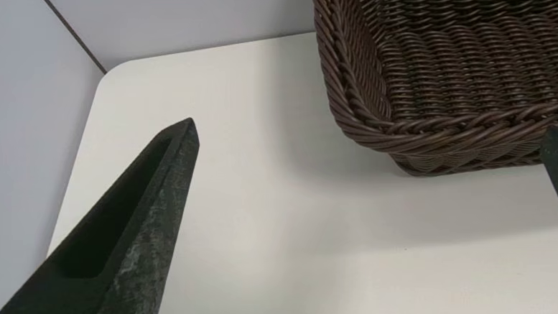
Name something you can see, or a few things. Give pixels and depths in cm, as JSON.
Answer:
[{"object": "dark brown basket", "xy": [519, 126], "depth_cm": 20.4}]

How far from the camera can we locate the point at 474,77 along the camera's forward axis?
33.1cm

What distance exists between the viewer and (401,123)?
220 millimetres

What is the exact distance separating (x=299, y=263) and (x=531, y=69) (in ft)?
0.721

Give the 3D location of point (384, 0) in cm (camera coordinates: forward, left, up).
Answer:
(35.5, -8.4, 12.3)

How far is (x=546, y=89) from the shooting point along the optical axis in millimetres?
311

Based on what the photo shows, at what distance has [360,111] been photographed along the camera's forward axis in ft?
0.758

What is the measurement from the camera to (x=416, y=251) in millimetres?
287

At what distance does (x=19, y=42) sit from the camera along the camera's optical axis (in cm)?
36.6

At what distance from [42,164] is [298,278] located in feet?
0.718

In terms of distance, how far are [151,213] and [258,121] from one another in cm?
28.9

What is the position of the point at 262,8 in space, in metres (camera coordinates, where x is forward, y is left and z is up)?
(0.401, 0.013, 0.128)

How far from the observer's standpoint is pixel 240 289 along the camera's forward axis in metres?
0.305

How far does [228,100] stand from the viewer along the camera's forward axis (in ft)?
1.302

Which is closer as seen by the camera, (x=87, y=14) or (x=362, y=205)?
(x=362, y=205)

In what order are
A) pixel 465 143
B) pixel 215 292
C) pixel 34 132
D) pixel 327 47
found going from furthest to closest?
pixel 34 132, pixel 215 292, pixel 327 47, pixel 465 143

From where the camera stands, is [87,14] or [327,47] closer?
[327,47]

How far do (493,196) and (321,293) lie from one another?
0.421ft
